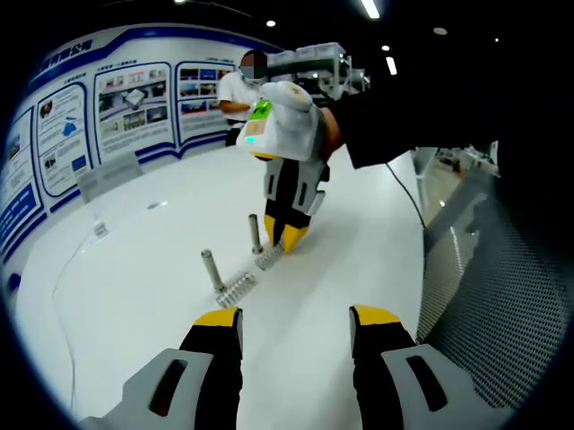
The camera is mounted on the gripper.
At what distance from the camera does the surface at (260,262) appear?
Options: 14.6 cm | 24.2 cm | 8.8 cm
Answer: 24.2 cm
distance camera the surface at (276,294)
Options: 20.4 cm | 11.2 cm
Answer: 20.4 cm
Guess how far the surface at (164,347) is from the lens.
Options: 12.9 cm | 27.5 cm
Answer: 12.9 cm
Is the surface at (176,148) at less than 80 cm from the camera?
Options: Yes | No
Answer: No
I'd like the distance from the camera to the surface at (297,69).
Options: 152.9 cm | 217.3 cm
Answer: 217.3 cm
Please tell me the depth of the surface at (230,255) as seen from the camera.
Options: 43.6 cm | 26.1 cm
Answer: 26.1 cm
